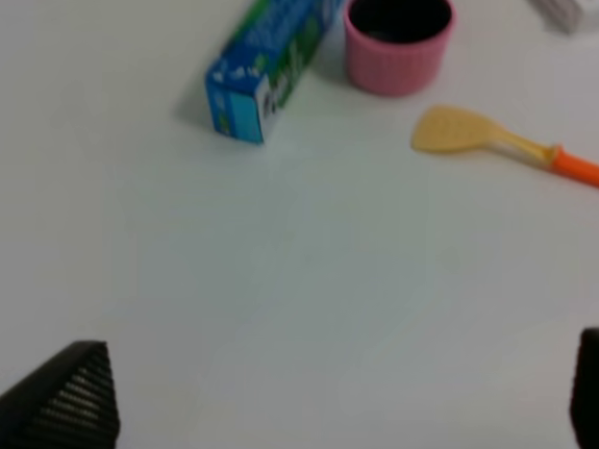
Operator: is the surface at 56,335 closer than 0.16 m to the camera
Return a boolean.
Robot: false
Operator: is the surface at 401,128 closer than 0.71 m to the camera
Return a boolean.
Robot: true
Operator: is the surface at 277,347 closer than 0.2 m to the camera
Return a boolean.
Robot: false
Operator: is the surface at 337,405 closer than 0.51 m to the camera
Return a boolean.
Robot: true
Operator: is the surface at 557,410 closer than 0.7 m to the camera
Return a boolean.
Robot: true
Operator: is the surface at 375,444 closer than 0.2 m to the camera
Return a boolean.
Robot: false
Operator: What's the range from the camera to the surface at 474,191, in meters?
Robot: about 0.453 m
